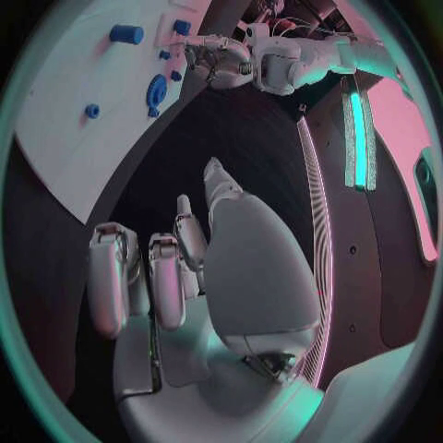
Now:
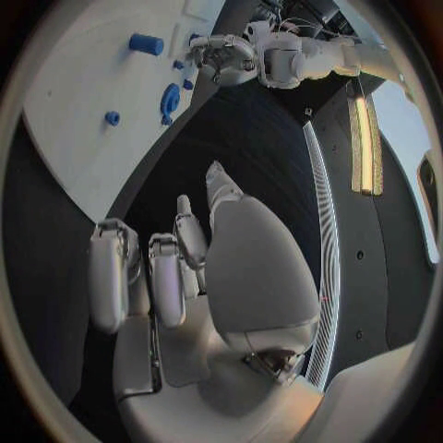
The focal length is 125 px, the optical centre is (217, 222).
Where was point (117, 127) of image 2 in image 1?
[97, 120]
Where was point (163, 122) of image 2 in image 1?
[150, 114]
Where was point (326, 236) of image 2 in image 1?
[318, 228]
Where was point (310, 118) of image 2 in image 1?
[304, 114]
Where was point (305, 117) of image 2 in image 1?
[299, 113]
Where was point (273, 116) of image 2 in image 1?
[266, 111]
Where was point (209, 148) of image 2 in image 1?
[200, 141]
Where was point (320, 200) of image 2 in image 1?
[313, 193]
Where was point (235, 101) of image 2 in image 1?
[228, 95]
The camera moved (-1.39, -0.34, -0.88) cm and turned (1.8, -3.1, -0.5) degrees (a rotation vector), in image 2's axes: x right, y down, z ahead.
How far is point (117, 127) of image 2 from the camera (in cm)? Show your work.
Match in image 1: (97, 120)
Lens distortion: too large to triangulate
Estimated depth ~ 12.7 cm
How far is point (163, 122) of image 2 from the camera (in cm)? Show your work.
Match in image 1: (150, 114)
Lens distortion: too large to triangulate
Estimated depth ~ 25.3 cm
